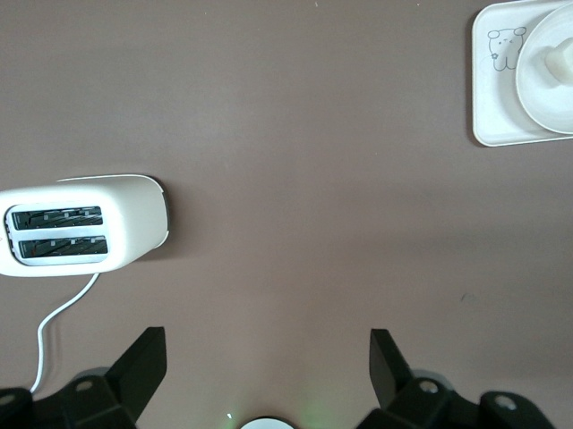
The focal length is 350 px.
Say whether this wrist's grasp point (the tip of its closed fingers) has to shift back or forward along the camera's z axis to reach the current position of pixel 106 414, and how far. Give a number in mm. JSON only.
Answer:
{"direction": "back", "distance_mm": 78}

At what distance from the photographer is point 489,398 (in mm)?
99

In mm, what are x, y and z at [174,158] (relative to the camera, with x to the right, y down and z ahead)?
(-204, -106, 613)

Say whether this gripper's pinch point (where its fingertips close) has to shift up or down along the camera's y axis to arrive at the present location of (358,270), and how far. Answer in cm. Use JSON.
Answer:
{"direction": "down", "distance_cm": 3.4}

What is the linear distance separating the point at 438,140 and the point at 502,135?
108 millimetres

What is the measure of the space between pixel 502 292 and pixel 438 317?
0.126 meters

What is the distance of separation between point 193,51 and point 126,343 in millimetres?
564

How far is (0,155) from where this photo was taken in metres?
0.621

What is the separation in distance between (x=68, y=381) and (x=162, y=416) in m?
0.205

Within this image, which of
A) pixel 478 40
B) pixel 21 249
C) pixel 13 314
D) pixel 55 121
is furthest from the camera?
pixel 13 314

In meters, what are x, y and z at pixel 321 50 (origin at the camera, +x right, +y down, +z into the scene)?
(0.054, -0.278, 0.572)

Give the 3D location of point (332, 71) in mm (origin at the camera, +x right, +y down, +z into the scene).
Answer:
(72, -246, 577)

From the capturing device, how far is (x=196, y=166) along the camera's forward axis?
614 millimetres

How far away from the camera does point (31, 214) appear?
19.26 inches

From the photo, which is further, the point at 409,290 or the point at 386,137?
the point at 409,290

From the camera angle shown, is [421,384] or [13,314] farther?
[13,314]

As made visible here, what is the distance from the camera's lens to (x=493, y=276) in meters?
0.634

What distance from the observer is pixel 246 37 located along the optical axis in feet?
1.876

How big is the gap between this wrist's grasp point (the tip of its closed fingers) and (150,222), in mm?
444

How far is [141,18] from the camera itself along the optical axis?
1.875 ft

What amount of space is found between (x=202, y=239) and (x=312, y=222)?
203 millimetres

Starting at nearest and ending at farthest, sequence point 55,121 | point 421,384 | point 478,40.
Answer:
point 421,384 < point 478,40 < point 55,121

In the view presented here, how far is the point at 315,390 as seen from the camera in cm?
68.8

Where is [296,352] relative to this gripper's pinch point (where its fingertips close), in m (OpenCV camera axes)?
(0.025, 0.200, 0.510)

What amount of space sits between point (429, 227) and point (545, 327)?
0.989 ft

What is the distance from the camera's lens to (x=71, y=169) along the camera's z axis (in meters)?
0.622
